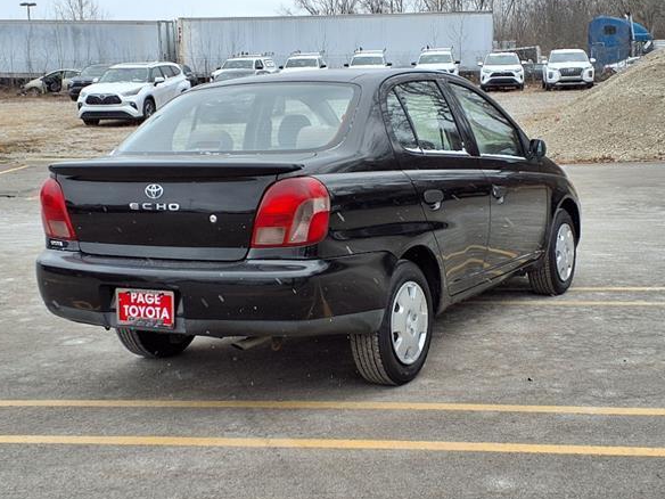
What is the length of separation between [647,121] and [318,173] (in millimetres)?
16769

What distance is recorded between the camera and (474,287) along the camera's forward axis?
5.71 metres

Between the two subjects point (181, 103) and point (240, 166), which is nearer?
point (240, 166)

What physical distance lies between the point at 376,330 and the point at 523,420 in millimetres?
836

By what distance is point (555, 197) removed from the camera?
6790 mm

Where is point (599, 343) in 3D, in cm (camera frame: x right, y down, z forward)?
(162, 57, 561)

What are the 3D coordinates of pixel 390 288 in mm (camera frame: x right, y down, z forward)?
(293, 200, 4700)

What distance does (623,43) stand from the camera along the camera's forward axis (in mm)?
48084

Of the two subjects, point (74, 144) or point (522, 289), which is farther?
point (74, 144)

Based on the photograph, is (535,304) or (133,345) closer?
(133,345)

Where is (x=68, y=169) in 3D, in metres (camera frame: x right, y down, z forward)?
(-1.37, -0.42, 4.82)

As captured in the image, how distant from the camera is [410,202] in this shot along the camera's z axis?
493cm

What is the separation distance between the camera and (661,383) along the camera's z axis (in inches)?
191

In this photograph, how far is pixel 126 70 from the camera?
28.5 metres

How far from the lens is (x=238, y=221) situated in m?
4.36

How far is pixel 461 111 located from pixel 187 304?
2359mm

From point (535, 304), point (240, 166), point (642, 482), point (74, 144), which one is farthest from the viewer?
point (74, 144)

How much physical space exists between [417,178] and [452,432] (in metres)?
1.45

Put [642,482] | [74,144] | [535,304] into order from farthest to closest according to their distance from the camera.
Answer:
[74,144]
[535,304]
[642,482]

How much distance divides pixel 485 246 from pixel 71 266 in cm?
251

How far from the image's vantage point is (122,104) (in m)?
27.0

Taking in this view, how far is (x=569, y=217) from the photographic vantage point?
713 centimetres

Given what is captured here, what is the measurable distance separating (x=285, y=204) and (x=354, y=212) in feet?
1.31
